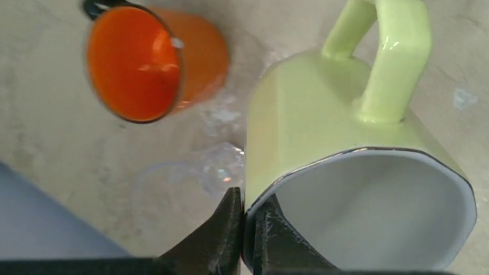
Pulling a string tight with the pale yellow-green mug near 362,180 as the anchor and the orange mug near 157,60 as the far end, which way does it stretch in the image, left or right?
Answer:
left
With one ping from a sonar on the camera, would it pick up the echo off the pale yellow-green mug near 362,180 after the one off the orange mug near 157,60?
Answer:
no
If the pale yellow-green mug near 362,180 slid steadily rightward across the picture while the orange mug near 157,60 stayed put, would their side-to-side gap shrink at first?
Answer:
no
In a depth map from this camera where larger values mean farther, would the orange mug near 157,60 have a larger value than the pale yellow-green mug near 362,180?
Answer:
yes
